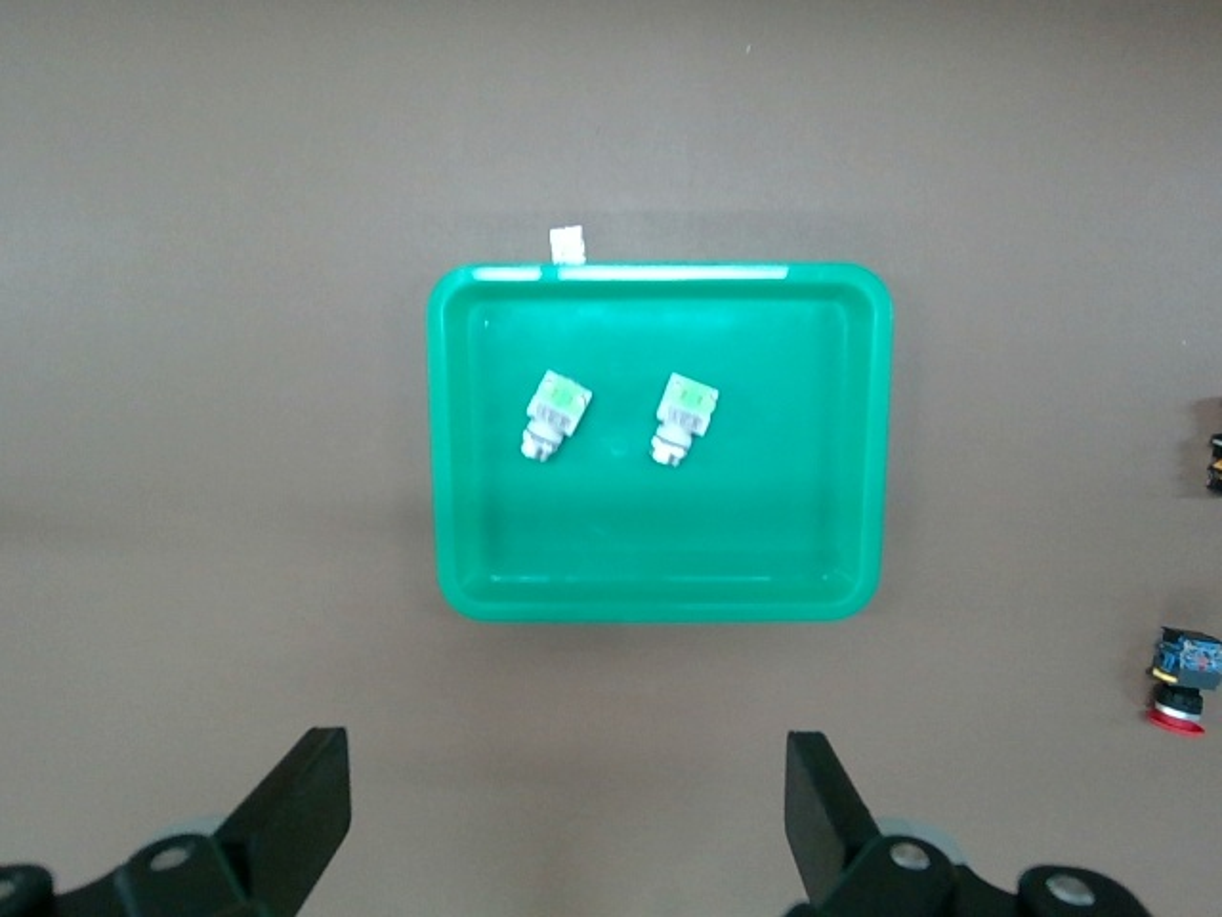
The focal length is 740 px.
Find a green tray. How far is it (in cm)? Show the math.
Position in the image: (760, 530)
Endpoints: (432, 443), (884, 443)
Apparent span = 884 - 432 = 452 px
True span ~ 33.1 cm
Depth = focal length * true span / apparent span = 740 * 33.1 / 452 = 54.2 cm
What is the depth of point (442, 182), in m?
0.54
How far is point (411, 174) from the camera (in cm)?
53.7
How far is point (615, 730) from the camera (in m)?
0.62
